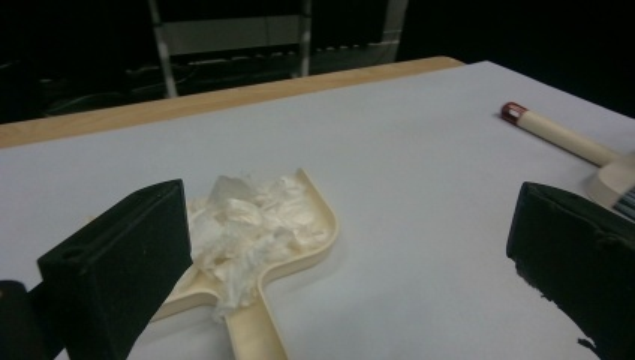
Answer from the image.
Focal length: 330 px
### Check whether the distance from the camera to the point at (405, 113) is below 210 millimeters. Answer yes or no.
no

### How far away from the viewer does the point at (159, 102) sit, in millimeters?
It's 450 millimeters away.

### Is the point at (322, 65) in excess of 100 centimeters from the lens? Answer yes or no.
yes

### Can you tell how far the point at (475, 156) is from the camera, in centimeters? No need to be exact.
37 centimeters or so.

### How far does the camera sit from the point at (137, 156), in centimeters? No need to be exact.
About 32 centimeters from the camera.

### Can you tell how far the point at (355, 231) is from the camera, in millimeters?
The depth is 269 millimeters.

